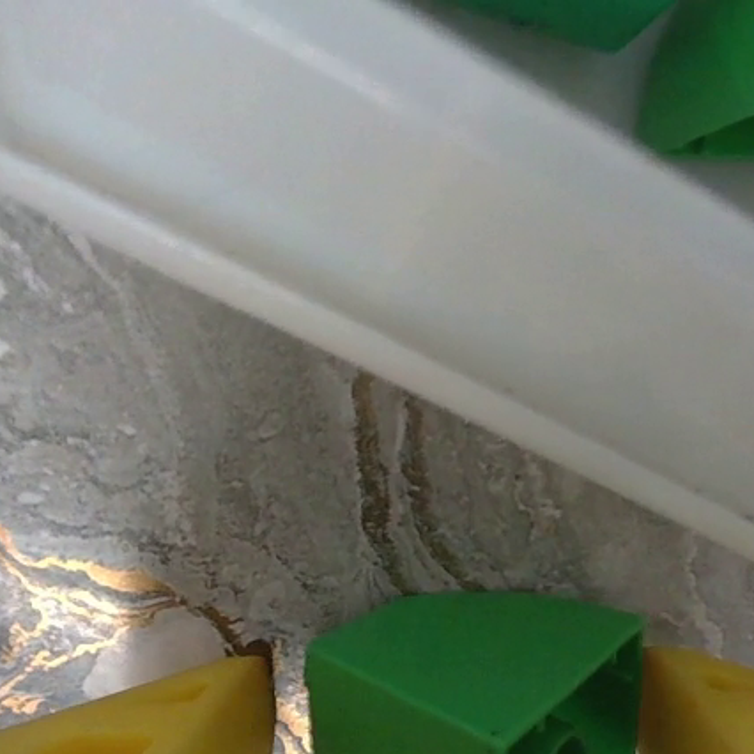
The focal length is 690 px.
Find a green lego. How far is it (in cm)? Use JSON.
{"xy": [473, 715], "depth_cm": 6.7}
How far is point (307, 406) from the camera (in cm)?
8.7
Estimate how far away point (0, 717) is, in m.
0.092
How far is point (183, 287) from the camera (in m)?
0.083
